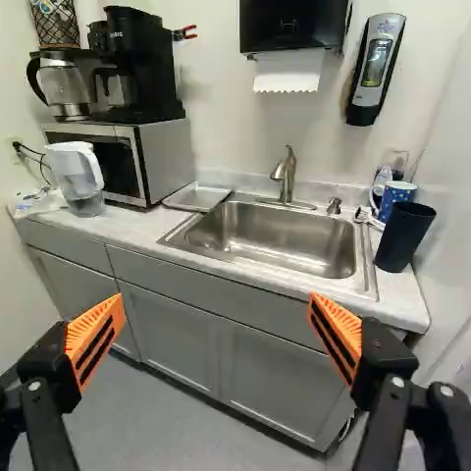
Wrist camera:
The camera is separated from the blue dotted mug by 28.7 inches.
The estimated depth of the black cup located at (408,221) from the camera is 20.2 inches.
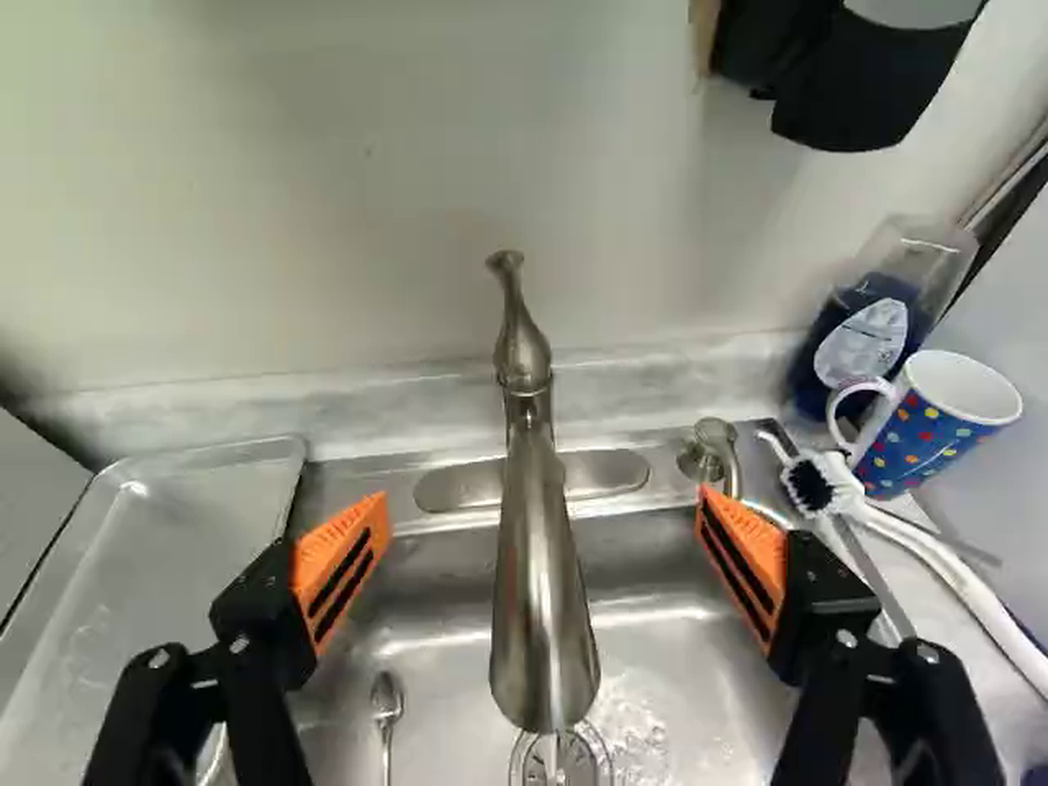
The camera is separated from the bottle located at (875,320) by 13.8 inches.
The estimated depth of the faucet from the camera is 6.4 inches.
